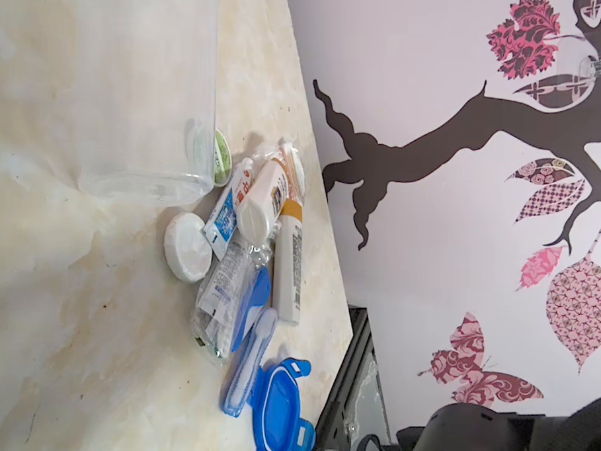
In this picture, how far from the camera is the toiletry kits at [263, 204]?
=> 36.0 centimetres
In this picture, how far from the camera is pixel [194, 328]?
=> 30.2 centimetres
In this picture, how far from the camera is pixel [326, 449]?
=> 50.1 centimetres
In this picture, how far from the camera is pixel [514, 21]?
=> 59.9 centimetres
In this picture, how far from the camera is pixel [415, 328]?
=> 75.9 centimetres
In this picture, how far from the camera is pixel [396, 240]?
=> 72.6 centimetres
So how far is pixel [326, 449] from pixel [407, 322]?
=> 31.3 centimetres
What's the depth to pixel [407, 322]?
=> 76.0 centimetres
